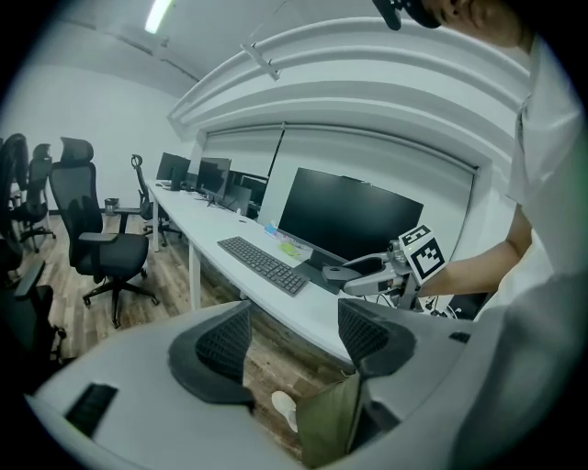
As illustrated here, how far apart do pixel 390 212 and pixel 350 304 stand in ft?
1.653

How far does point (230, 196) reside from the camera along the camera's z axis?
1265 millimetres

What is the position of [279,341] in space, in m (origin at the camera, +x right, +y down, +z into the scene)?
(-0.121, 0.849, 0.924)

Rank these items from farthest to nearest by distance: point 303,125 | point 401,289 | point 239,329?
point 303,125 → point 401,289 → point 239,329

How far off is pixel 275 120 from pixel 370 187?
4.456 ft

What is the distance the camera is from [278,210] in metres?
1.368

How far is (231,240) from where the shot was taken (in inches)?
24.71

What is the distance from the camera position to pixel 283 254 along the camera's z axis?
28.15 inches

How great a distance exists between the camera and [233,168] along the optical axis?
1.645 meters

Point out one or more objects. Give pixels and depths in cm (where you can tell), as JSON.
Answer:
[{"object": "mouse", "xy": [337, 273], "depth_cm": 25.5}, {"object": "wooden floor", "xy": [267, 368]}]

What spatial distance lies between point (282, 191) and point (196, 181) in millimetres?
1432

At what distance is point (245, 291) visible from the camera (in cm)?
40.5

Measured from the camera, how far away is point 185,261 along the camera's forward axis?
4.641 ft

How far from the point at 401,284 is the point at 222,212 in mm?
1271

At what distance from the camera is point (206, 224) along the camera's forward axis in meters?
0.750

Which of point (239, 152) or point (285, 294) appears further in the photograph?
point (239, 152)

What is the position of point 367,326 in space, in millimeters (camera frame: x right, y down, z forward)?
(35, 45, 55)
